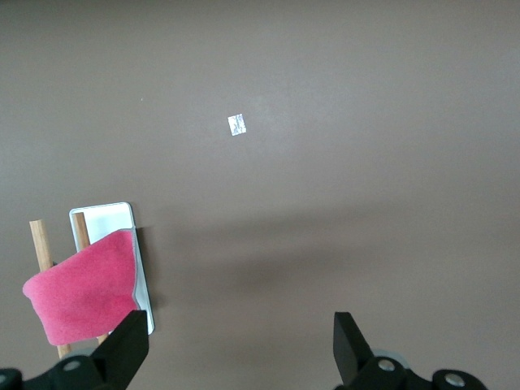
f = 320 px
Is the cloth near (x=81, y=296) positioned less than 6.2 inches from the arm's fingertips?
Nope
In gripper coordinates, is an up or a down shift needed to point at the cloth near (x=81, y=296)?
Down
